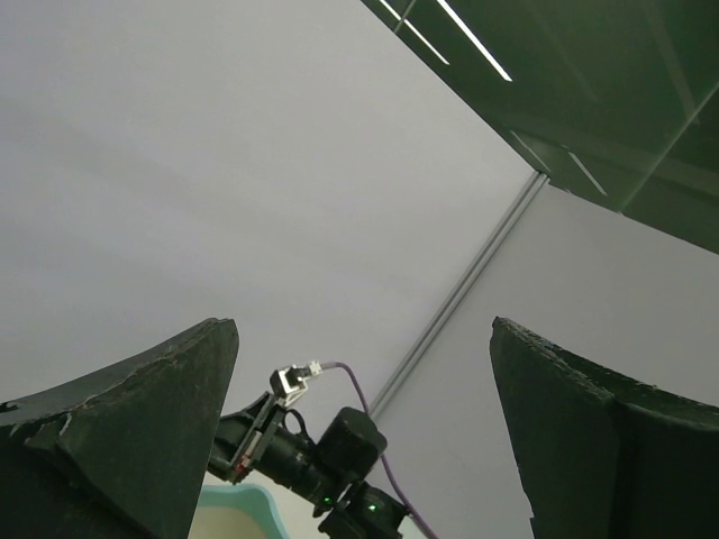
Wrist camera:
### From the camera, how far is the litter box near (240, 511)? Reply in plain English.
Somewhere near 76.9cm.

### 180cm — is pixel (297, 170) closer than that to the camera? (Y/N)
Y

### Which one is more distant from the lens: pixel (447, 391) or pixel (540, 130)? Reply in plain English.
That would be pixel (540, 130).

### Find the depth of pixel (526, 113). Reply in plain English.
Estimated at 296.1cm.

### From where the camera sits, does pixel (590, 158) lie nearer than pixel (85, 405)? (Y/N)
N

